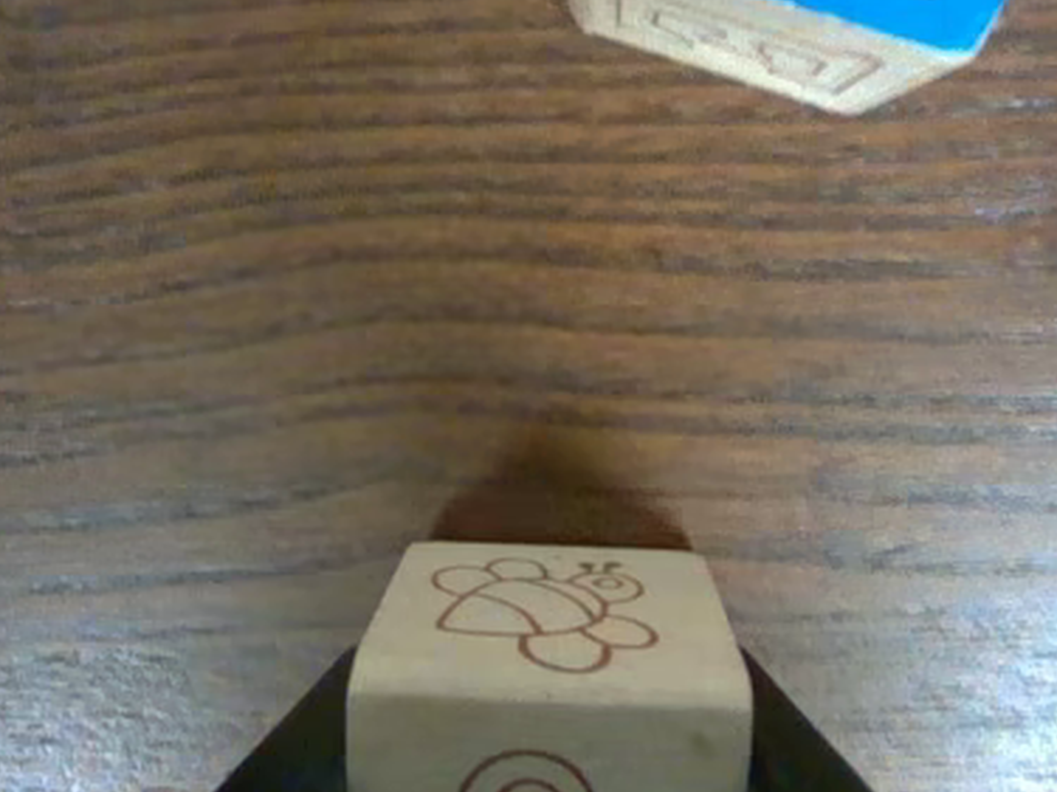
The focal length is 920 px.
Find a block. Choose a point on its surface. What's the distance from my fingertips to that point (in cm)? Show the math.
Where the fingertips would meet: pixel (536, 693), depth ≈ 9.5 cm
Block: pixel (551, 697), depth ≈ 6.8 cm
Ahead = object depth - fingertip depth = 6.8 - 9.5 = -2.7 cm
Right of the fingertips ≈ 0.1 cm
Down from the fingertips ≈ -1.0 cm
Total distance = √(ahead² + right² + down²) = √((-2.7)² + 0.1² + (-1.0)²) = 2.9 cm
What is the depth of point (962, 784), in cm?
9.9
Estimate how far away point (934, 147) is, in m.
0.091
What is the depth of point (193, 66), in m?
0.096
